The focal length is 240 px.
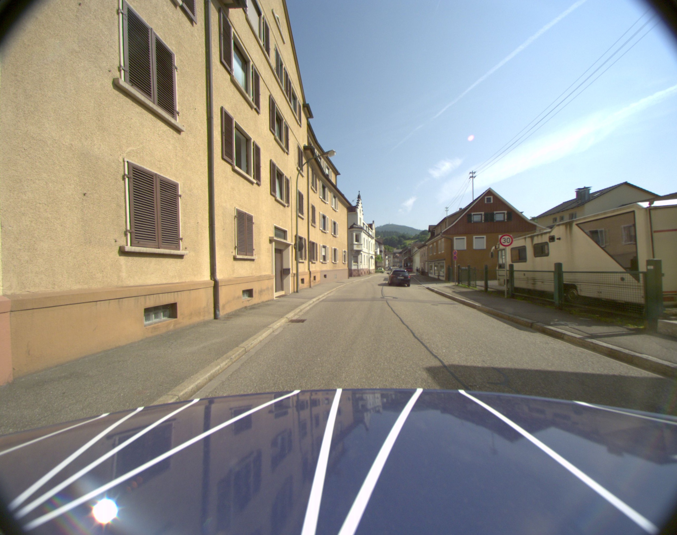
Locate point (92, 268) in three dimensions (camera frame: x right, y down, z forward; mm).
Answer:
(-3906, -30, 3760)

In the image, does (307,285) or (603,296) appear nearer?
(603,296)

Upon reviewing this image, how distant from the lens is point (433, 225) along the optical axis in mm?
39475

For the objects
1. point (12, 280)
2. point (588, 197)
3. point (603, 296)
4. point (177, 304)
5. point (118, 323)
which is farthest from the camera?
point (588, 197)

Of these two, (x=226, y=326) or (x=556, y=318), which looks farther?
(x=556, y=318)

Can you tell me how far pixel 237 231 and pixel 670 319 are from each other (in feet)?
36.1

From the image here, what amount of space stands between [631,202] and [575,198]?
7.41 m

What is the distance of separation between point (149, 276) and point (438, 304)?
10567mm

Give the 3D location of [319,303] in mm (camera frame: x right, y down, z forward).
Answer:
(-1018, 1620, 11577)

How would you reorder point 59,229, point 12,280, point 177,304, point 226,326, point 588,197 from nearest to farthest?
point 12,280
point 59,229
point 177,304
point 226,326
point 588,197

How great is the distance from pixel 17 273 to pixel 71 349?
1.20 meters

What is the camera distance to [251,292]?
28.3 ft

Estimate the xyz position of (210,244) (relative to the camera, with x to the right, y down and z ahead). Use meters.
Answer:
(-3.47, -0.70, 6.38)

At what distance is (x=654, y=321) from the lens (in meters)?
5.11

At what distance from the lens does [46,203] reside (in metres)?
3.23

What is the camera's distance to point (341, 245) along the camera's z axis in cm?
2825

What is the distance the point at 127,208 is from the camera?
4278mm

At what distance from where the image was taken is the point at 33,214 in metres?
3.10

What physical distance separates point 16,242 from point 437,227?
37.6 metres

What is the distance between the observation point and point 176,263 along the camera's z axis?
212 inches

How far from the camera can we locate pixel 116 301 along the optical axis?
400 centimetres

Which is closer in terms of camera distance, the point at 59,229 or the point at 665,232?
the point at 59,229

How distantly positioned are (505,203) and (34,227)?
30.5 m
